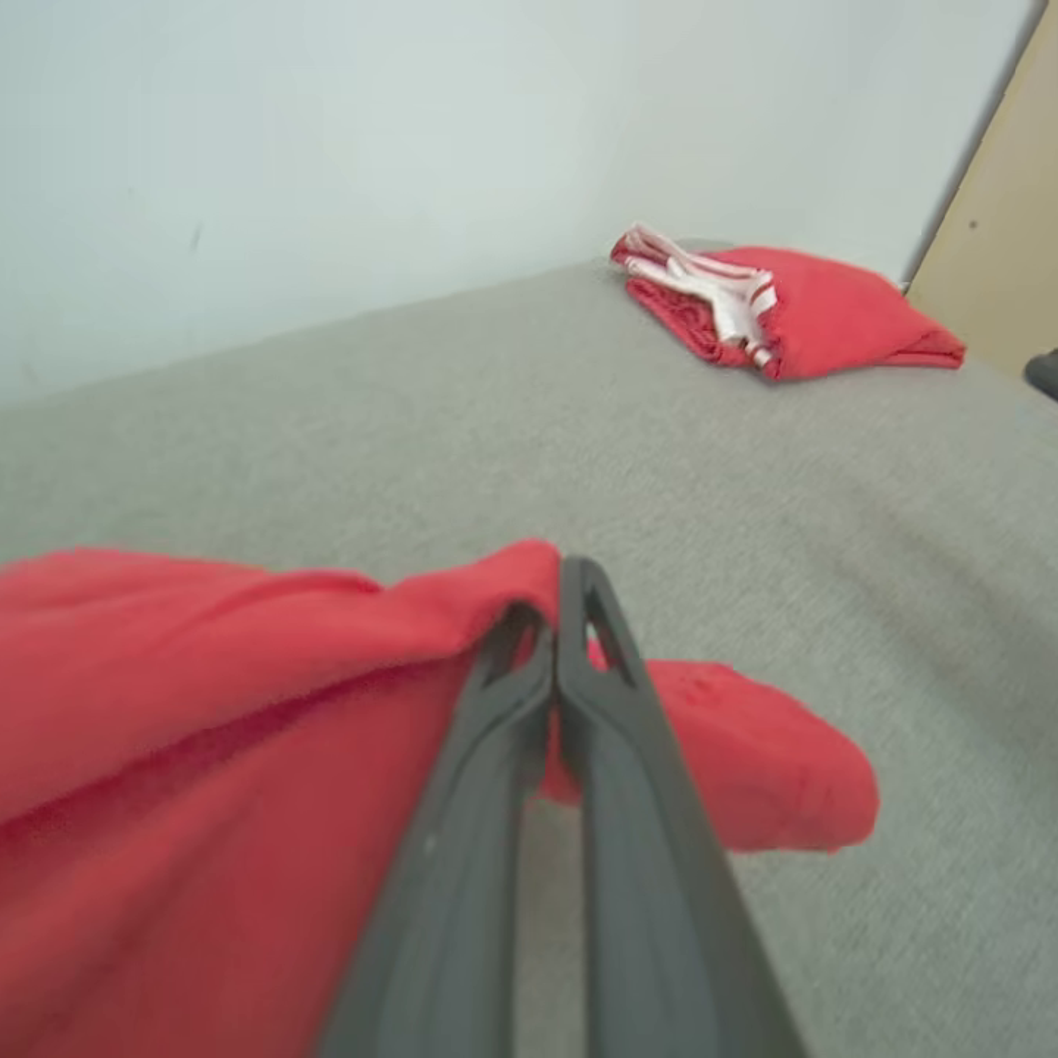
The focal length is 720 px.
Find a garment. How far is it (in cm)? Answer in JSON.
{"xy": [789, 313], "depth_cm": 41.2}
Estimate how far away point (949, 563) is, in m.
0.32
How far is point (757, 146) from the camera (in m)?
0.79
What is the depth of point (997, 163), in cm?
112.4
